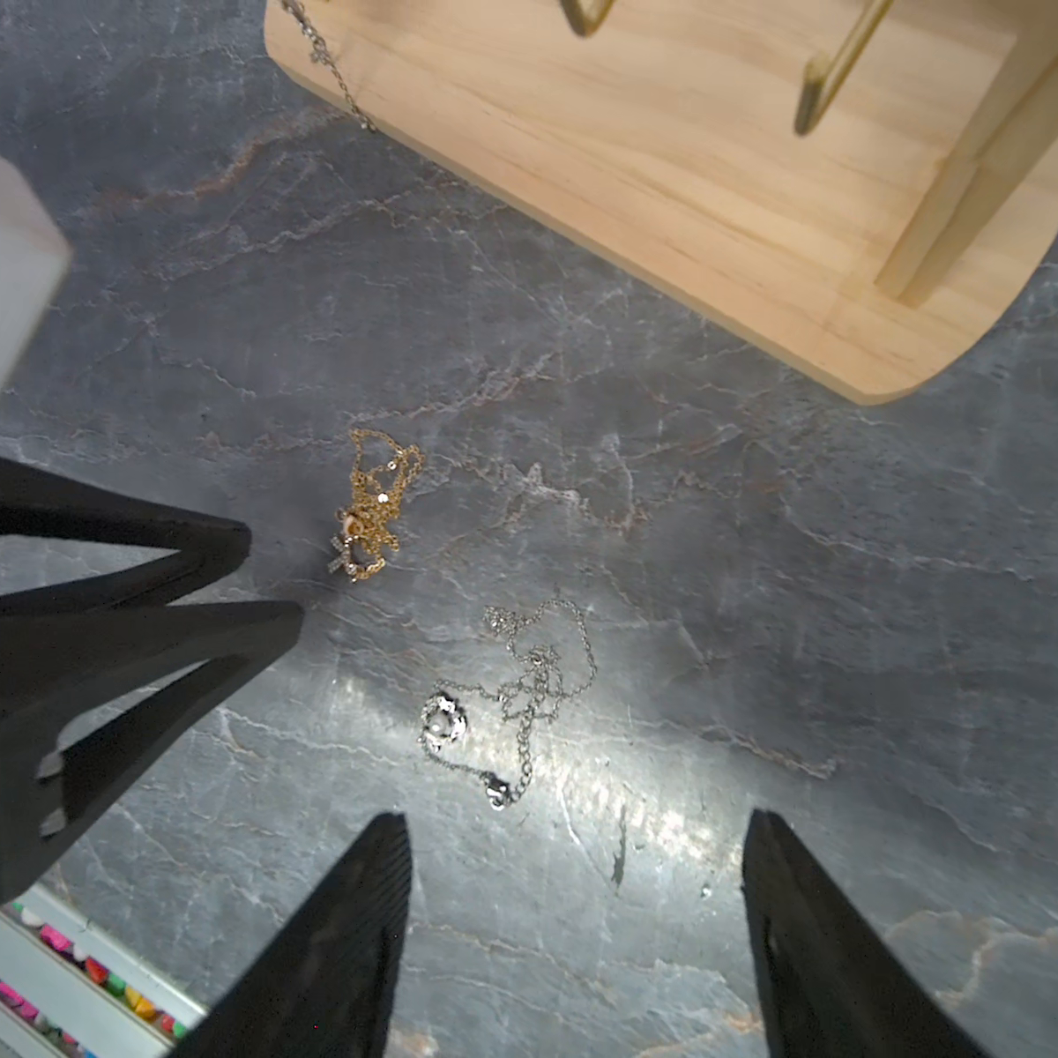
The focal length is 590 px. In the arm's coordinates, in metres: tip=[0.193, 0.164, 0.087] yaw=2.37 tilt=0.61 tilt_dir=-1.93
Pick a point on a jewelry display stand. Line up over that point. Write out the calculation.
Jewelry display stand: pixel (856, 240)
Spot straight below the gripper: (645, 729)
Offset right in the picture ≈ 0.057 m
Offset up in the picture ≈ 0.121 m
Picture right, in the arm's axes = (cos(yaw), sin(yaw)) = (cos(2.37), sin(2.37)) = (-0.717, 0.697)
Picture up, in the arm's axes = (-sin(yaw), cos(yaw)) = (-0.697, -0.717)
Move = offset right · picture right + offset up · picture up = 0.057 · (-0.717, 0.697) + 0.121 · (-0.697, -0.717) = (-0.125, -0.047) m
Target = tip + move = (0.193, 0.164) + (-0.125, -0.047) = (0.068, 0.117) m
Length of the move = √((-0.125)² + (-0.047)²) = 0.134 m
Already lined up (within 0.02 m)? 0.134 ≥ 0.02, so no
